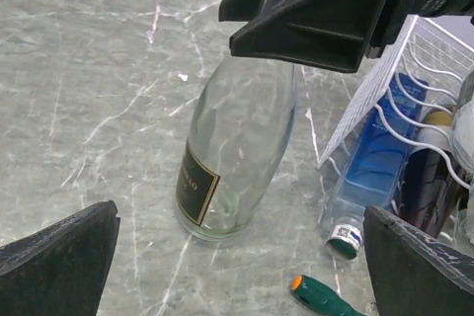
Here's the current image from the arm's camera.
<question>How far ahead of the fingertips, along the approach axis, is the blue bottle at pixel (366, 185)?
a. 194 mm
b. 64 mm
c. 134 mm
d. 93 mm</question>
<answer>a.</answer>
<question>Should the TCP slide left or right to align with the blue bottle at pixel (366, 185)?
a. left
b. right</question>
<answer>b.</answer>
